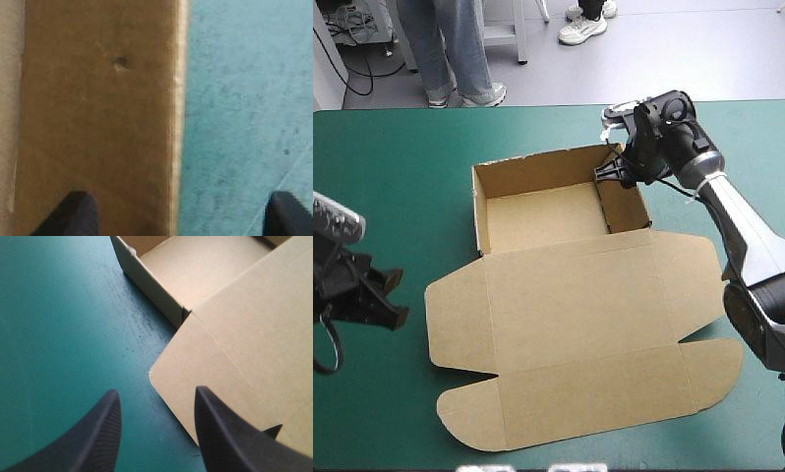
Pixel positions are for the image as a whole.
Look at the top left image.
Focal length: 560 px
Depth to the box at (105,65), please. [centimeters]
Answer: Roughly 14.6 centimeters.
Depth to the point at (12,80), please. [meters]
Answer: Roughly 0.216 meters.
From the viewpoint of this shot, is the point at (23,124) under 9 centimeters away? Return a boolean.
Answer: False
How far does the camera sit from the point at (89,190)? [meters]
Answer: The point at (89,190) sits about 0.155 meters away.
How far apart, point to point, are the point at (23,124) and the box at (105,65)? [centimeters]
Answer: It comes to 7.6 centimeters.
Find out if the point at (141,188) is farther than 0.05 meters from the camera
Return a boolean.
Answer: True
